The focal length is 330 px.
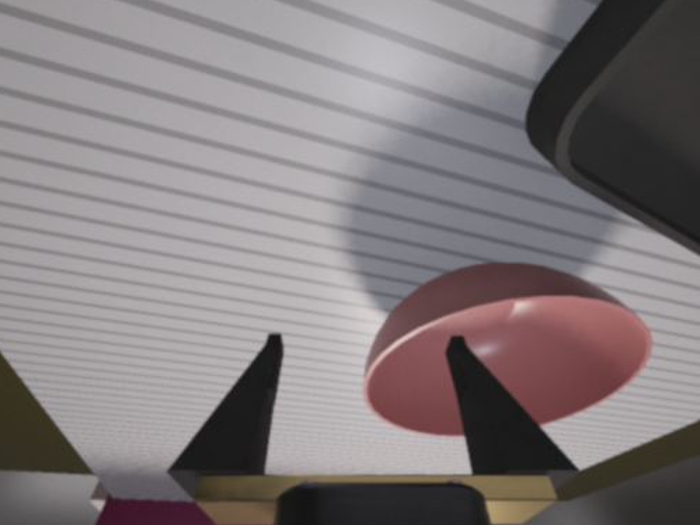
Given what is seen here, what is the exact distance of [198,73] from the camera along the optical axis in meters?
0.159

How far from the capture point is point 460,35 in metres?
0.150

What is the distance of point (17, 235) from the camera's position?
0.222m

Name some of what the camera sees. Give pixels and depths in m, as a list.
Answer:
- bowl (511,340): 0.295 m

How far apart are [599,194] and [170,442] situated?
0.576 m

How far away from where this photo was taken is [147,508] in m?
0.673

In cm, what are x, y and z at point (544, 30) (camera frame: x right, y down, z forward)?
(8.9, -10.6, 14.9)

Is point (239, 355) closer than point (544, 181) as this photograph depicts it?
No

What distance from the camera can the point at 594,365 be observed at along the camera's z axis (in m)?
0.249

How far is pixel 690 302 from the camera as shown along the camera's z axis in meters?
0.280

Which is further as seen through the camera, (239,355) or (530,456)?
(239,355)

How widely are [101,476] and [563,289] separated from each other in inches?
30.19

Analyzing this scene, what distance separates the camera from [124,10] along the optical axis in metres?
0.142

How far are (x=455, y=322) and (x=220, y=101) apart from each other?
23.9 centimetres

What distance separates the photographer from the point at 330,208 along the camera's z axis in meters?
0.211

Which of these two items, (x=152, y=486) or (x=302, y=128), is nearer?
(x=302, y=128)

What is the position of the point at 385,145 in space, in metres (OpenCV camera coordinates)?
(0.020, -0.066, 0.184)

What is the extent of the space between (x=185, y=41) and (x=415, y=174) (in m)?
0.132
